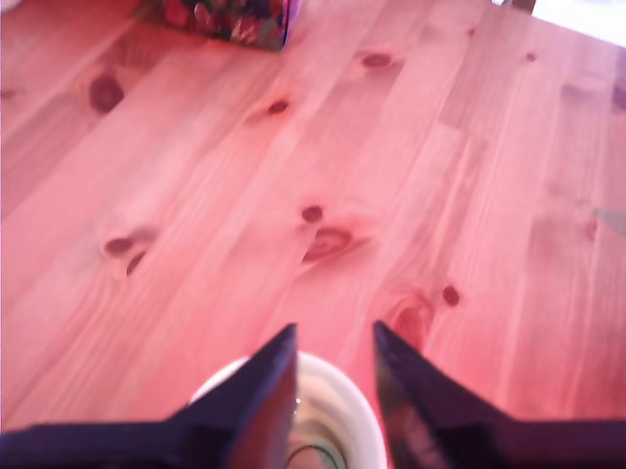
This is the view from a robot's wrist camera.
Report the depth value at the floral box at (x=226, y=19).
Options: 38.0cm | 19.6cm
38.0cm
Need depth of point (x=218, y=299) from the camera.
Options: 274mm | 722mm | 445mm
274mm
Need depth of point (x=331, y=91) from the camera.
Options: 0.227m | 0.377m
0.377m
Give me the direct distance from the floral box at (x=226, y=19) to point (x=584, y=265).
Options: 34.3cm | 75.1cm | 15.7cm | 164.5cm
34.3cm
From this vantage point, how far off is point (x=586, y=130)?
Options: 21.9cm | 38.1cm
38.1cm
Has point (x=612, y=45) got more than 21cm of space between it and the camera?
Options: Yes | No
Yes
